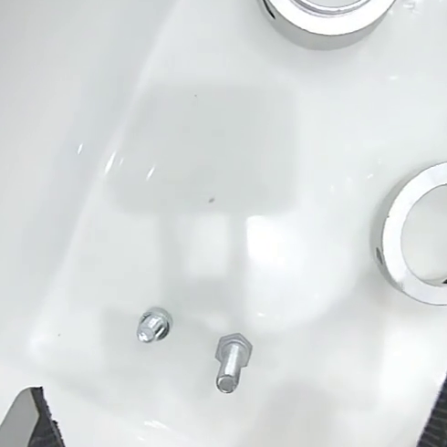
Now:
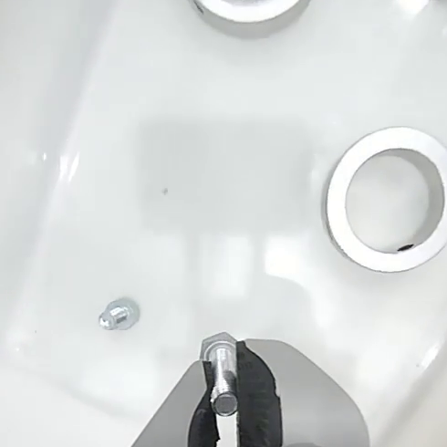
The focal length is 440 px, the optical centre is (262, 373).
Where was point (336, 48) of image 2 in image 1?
[404, 71]
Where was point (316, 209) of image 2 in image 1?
[365, 232]
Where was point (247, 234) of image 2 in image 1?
[293, 252]
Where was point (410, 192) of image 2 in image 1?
out of view
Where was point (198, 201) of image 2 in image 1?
[246, 213]
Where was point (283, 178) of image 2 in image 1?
[336, 197]
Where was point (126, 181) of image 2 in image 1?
[172, 186]
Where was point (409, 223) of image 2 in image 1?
out of view
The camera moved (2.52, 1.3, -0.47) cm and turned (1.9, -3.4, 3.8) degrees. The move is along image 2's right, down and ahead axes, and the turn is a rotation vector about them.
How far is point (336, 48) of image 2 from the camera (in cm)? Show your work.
Match in image 1: (404, 71)
Lens distortion: too large to triangulate
Depth by eye: about 15.3 cm
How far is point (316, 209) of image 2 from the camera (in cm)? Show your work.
Match in image 1: (365, 232)
Lens distortion: small
With the camera's turn undone = (365, 232) rotated by (-1.9, 3.4, -3.8) degrees = (383, 239)
Parallax in x = 383 - 316 = 67 px
Pixels from centre = 383 - 262 = 121 px
Depth = (focal length * move right - pixels from centre * move ahead) / parallax = (440 * 2.52 - 121 * (-0.47)) / 67 = (1108.8 - (-56.87)) / 67 = 1165.67 / 67 = 17.4 cm
